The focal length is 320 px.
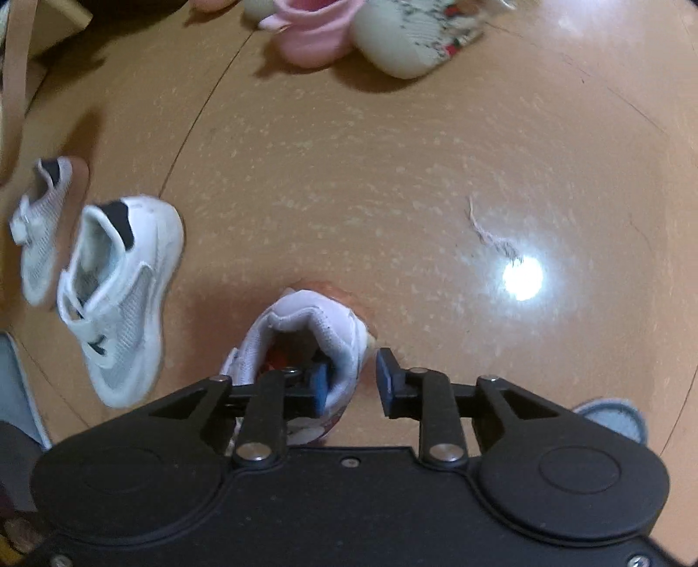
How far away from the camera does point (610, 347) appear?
163 millimetres

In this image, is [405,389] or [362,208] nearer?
[405,389]

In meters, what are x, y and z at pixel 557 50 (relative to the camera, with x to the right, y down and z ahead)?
(0.193, -0.224, 0.198)

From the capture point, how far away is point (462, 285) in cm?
20.2

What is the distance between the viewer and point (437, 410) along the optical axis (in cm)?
7.4

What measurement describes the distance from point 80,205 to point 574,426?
0.404 meters

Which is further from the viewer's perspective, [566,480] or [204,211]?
[204,211]

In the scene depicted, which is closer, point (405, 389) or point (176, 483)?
point (176, 483)

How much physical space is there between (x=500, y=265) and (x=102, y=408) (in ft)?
1.217

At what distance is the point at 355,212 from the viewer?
0.223 metres

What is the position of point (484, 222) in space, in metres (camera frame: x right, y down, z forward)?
(0.088, -0.043, 0.202)

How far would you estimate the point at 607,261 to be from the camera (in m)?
0.171

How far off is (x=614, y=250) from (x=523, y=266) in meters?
0.075

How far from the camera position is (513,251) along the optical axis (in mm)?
193

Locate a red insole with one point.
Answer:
(277,357)

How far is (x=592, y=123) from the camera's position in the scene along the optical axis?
0.183 metres

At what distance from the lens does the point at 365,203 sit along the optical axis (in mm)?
223

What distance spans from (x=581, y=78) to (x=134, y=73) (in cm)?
45.7
